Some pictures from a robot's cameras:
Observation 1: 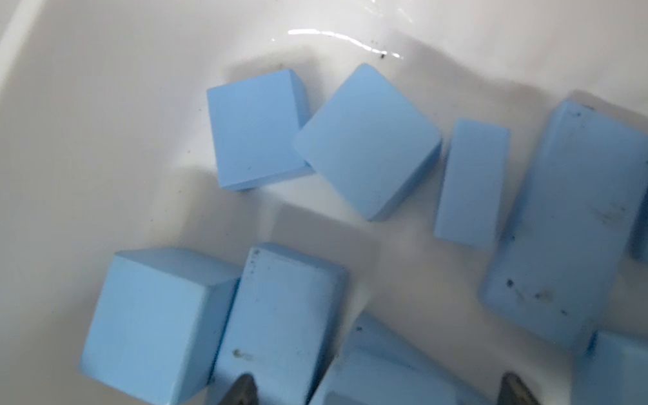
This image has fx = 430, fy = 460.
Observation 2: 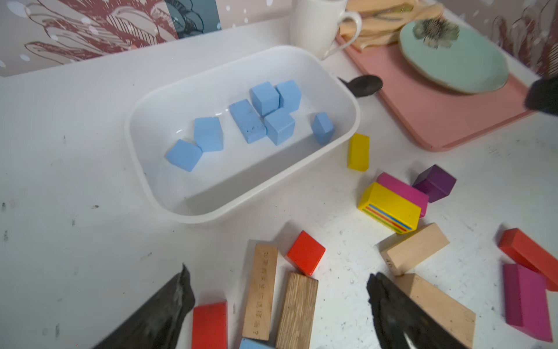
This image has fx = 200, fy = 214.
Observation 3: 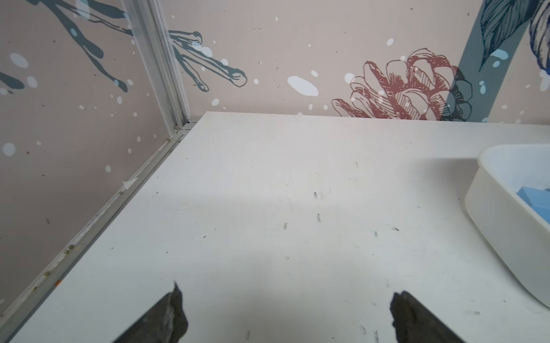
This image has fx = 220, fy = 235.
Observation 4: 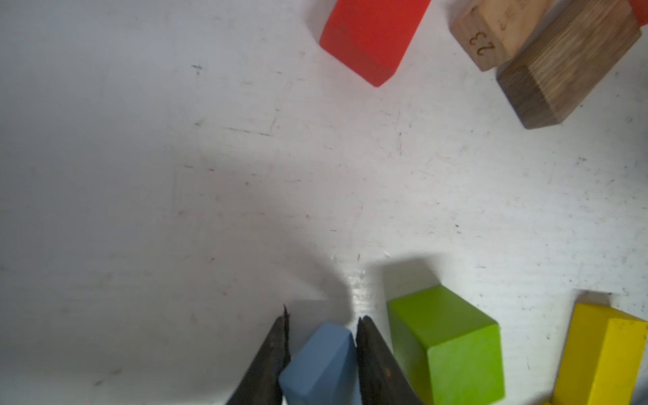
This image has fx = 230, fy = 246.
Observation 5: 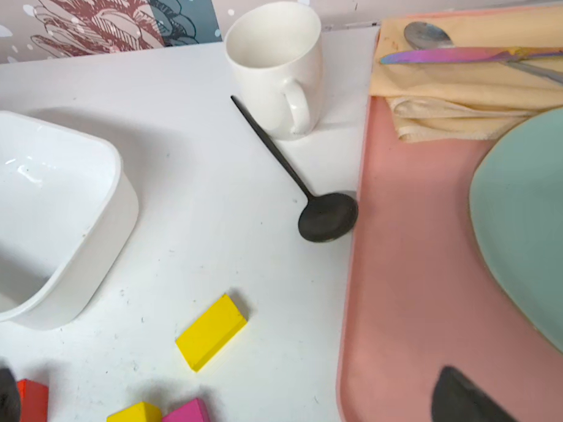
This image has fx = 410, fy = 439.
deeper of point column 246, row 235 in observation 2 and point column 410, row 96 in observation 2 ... point column 410, row 96 in observation 2
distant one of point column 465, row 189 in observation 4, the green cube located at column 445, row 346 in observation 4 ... point column 465, row 189 in observation 4
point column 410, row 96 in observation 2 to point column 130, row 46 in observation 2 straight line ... 51.2 cm
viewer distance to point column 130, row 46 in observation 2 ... 36.2 cm
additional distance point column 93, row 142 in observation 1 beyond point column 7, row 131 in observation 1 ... 2.1 cm
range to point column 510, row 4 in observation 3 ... 33.6 cm
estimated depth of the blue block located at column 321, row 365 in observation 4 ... 7.2 cm
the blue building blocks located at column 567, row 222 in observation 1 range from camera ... 11.4 cm
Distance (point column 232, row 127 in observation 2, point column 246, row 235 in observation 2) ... 14.6 cm
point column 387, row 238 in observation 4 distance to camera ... 10.2 cm
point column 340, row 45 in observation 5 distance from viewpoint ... 45.4 cm
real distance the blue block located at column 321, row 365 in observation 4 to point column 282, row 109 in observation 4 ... 8.5 cm
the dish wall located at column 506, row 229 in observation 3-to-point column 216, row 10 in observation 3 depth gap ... 20.7 cm
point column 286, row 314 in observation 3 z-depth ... 18.3 cm
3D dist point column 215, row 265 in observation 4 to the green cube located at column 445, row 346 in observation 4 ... 8.9 cm
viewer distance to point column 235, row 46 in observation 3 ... 42.4 cm
